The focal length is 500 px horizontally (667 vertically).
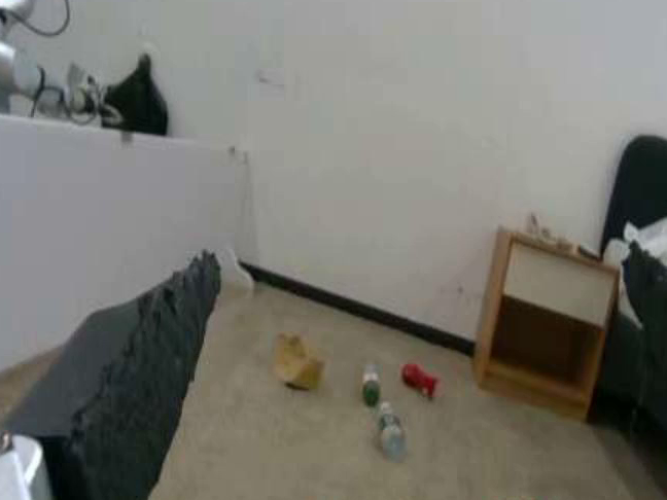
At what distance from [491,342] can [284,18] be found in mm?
1279

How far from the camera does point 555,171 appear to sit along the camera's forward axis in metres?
1.92

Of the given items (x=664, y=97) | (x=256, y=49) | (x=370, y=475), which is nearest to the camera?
(x=370, y=475)

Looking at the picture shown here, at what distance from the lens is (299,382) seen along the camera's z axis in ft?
4.53

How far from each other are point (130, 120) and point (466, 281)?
4.920 feet

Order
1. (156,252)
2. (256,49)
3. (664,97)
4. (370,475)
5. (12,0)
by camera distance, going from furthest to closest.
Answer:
(256,49) → (664,97) → (156,252) → (12,0) → (370,475)

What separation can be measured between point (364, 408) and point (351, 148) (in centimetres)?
95.9

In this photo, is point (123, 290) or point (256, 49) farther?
point (256, 49)

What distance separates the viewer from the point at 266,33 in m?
2.13

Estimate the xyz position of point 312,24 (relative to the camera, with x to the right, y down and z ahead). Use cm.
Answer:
(-7.9, -69.0, 208.5)

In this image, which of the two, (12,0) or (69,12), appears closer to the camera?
(12,0)

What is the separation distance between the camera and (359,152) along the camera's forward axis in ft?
6.83

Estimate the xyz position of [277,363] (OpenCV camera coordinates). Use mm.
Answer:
(-157, 245, 1450)

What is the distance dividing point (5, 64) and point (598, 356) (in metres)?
1.85

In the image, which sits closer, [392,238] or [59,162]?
[59,162]

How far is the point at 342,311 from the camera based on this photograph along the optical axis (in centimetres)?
212.7

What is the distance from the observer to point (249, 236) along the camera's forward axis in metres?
2.20

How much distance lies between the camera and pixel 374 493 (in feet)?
3.43

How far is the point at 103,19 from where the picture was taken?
2.27 meters

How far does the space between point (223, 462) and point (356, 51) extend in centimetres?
141.8

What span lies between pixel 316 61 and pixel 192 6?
555 mm

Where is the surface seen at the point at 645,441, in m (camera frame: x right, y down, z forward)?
(1.107, 0.510, 1.648)

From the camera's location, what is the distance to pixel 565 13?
1.86m
